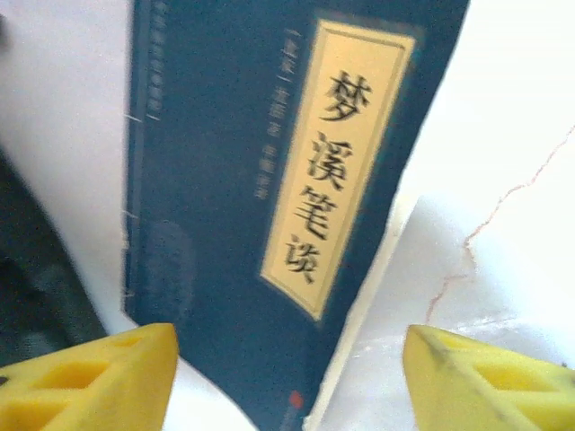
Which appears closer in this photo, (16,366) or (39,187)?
(16,366)

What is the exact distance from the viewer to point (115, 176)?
189 mm

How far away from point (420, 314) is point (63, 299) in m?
0.21

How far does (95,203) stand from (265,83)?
136 mm

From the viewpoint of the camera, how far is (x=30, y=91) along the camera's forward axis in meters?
0.20

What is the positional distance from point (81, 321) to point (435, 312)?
209 mm

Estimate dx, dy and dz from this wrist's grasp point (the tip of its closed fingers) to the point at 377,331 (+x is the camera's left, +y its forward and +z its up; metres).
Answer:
(-0.036, 0.048, -0.013)

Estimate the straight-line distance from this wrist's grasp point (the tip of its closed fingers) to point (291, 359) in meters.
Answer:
0.07

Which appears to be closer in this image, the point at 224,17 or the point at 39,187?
the point at 224,17

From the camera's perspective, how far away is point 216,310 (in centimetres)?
17.2

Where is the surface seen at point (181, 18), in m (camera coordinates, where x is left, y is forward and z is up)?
(0.040, 0.135, 0.076)

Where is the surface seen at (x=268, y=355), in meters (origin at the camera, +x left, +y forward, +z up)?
(0.008, 0.163, -0.065)

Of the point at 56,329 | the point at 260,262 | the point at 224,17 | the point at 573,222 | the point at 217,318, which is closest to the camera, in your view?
the point at 573,222

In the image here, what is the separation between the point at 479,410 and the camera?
59 mm

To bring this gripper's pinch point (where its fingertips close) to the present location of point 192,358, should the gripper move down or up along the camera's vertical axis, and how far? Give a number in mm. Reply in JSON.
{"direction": "down", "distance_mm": 45}

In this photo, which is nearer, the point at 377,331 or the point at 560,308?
the point at 560,308

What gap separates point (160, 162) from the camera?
163 mm

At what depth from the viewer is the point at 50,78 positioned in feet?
0.62

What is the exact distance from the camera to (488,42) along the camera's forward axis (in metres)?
0.10

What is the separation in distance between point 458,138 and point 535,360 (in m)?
0.07

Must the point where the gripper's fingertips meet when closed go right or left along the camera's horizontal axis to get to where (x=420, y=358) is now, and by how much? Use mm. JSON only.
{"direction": "right", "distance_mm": 31}

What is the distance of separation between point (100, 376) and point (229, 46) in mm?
112

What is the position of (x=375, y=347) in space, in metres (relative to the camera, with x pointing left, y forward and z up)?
(-0.037, 0.144, -0.054)

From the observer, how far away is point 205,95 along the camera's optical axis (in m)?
0.14

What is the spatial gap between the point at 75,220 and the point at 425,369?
8.46 inches

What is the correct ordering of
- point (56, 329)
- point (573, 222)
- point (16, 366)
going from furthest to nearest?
point (56, 329) > point (573, 222) > point (16, 366)

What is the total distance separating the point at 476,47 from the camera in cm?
9.9
